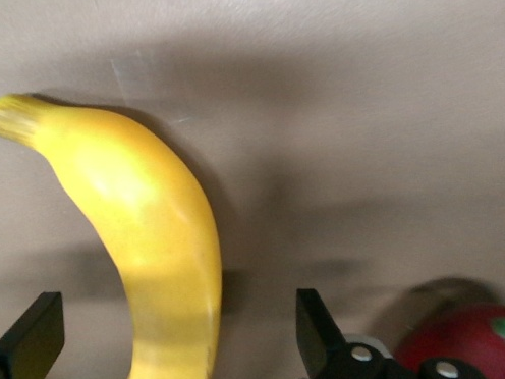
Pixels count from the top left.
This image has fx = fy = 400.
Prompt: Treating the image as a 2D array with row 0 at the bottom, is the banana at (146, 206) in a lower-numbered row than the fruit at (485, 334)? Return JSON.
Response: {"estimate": "no"}

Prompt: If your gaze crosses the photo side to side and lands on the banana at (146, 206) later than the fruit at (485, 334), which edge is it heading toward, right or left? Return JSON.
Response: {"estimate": "left"}

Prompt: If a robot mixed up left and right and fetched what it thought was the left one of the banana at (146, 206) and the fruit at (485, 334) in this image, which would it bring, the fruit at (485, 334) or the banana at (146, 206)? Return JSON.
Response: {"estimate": "the fruit"}

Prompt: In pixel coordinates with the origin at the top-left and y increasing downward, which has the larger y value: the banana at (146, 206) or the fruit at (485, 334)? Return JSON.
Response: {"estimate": "the fruit"}

